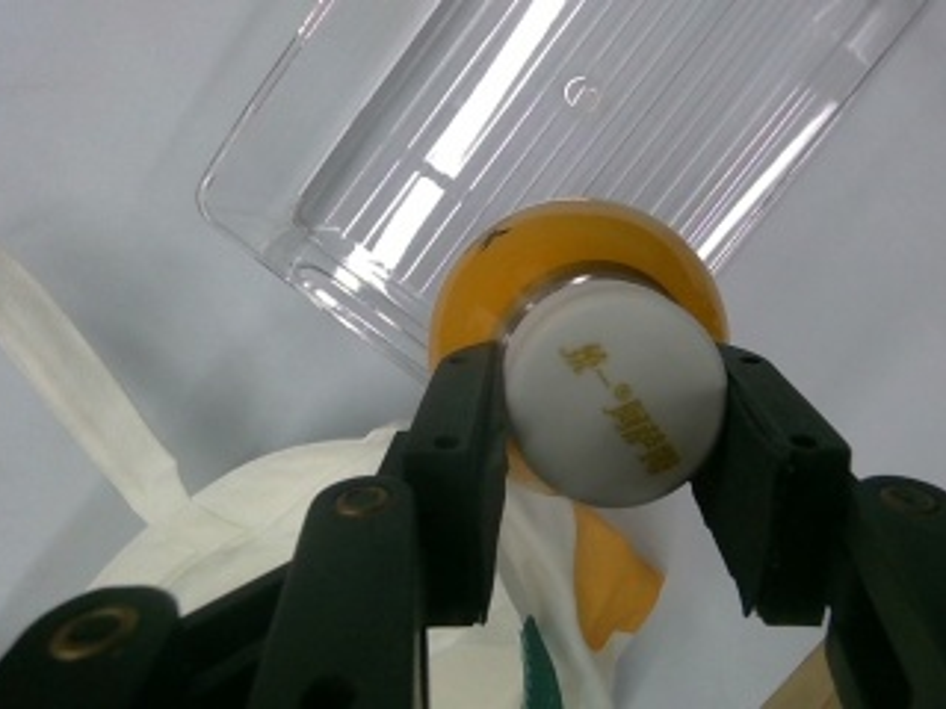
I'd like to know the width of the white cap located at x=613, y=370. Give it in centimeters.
3.0cm.
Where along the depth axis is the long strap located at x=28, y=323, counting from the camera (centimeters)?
23.9cm.
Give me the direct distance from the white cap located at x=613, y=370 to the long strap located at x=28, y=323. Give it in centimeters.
25.3cm.
